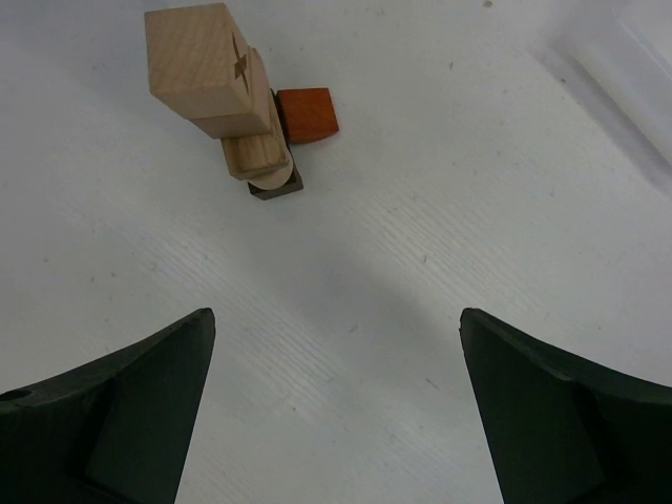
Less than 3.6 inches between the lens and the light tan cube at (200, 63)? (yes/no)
No.

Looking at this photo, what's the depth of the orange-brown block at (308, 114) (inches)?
10.2 inches.

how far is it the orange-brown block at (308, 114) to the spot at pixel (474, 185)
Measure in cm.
I'd say 11.6 centimetres.

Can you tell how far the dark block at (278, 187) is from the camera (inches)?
It's about 9.7 inches away.

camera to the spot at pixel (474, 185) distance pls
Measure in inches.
It's roughly 10.6 inches from the lens.

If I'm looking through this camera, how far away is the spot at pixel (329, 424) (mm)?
It's roughly 274 millimetres from the lens.

